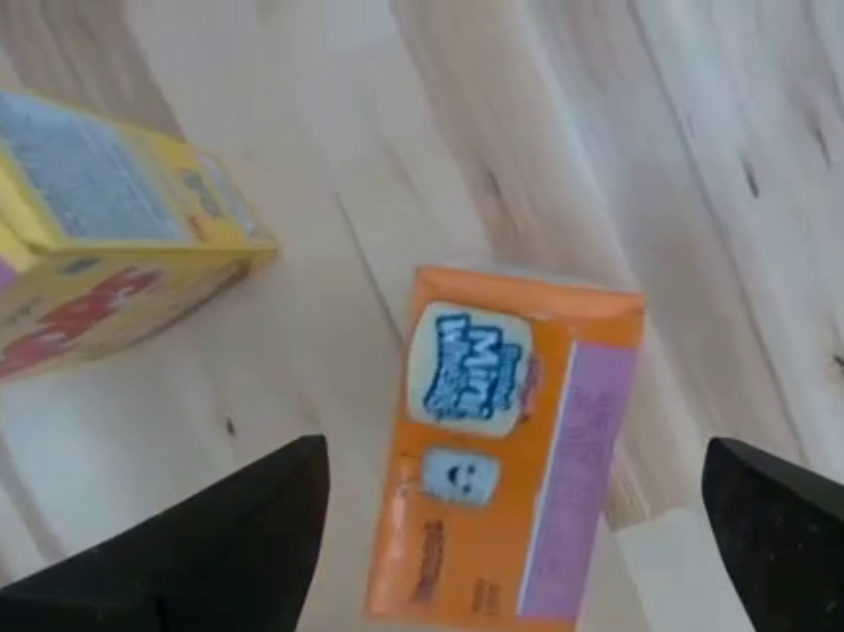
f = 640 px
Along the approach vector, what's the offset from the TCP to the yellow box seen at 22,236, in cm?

2.1 cm

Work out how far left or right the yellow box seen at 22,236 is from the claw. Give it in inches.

3.6 in to the left

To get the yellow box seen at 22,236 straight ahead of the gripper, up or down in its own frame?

up

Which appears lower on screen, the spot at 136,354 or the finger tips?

the finger tips

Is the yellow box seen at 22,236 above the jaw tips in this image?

yes

